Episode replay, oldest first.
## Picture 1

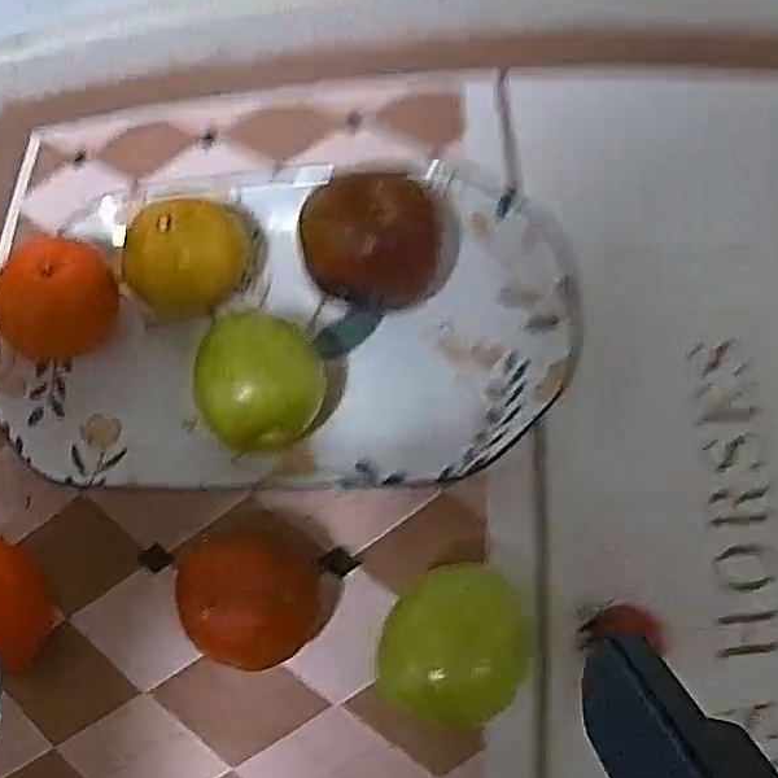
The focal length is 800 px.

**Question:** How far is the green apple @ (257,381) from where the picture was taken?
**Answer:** Approximately 31.3 centimeters.

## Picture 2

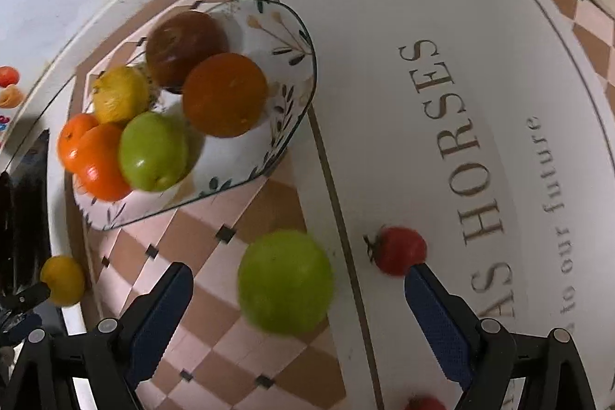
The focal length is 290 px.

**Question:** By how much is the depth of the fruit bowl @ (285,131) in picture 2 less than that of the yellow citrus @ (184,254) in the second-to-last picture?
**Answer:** 17.4 centimeters.

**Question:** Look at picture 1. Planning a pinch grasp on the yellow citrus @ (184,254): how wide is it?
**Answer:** Approximately 5.7 centimeters.

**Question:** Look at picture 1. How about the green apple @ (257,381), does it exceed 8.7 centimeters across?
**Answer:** No.

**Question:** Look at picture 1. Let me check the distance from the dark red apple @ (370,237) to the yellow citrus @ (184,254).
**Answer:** Approximately 8.2 centimeters.

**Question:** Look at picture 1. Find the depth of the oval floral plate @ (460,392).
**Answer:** Approximately 34.0 centimeters.

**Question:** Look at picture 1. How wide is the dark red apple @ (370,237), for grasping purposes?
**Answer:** Approximately 6.3 centimeters.

